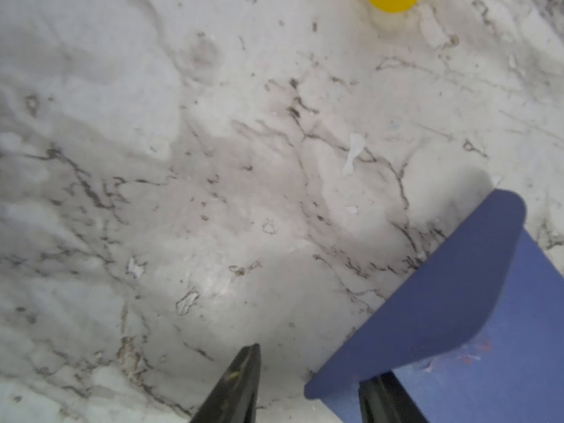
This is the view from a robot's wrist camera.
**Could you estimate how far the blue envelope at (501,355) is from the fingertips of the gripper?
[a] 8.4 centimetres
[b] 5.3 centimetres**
a

